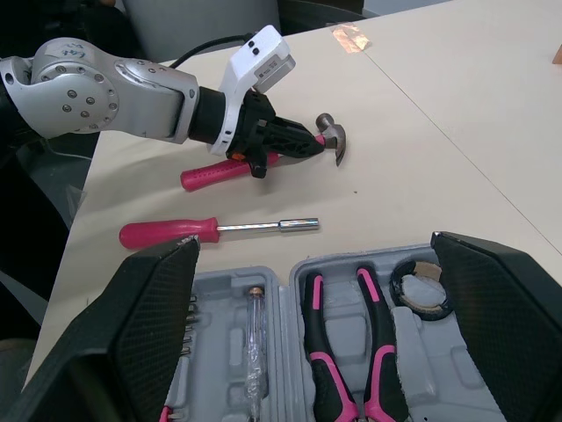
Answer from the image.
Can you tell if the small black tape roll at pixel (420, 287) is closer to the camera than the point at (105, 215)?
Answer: yes
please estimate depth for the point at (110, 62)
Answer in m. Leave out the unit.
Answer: 0.263
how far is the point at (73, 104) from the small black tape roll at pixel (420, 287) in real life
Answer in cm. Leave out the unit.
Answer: 28.1
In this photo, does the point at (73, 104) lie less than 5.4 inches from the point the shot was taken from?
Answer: no
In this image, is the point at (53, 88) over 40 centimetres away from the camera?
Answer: no
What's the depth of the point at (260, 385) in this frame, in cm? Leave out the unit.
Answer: 20.9
